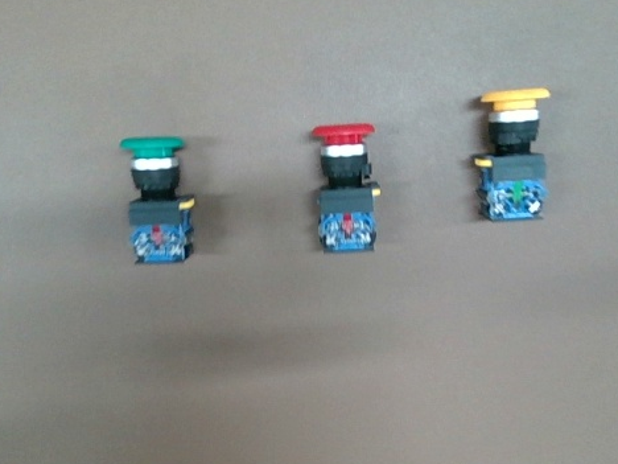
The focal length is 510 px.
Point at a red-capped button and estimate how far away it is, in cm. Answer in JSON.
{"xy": [336, 134], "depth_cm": 30.0}
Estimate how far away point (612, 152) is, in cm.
33.0
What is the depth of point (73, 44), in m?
0.316
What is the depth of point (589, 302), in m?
0.358
